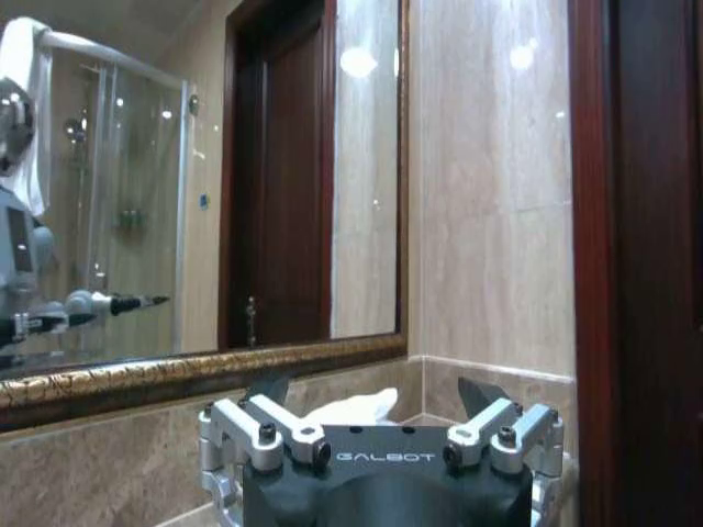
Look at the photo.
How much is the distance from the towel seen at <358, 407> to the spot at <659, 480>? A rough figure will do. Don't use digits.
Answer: twenty-five inches
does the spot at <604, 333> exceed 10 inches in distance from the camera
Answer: yes
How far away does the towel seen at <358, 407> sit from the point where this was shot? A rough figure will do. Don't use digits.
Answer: twenty-two inches
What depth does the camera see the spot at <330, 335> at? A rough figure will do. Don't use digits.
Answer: forty-seven inches
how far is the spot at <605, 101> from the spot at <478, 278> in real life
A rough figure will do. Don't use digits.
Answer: fifteen inches
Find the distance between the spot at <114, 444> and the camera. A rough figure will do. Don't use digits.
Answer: seventeen inches
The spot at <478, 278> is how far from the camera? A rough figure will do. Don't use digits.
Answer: thirty-five inches
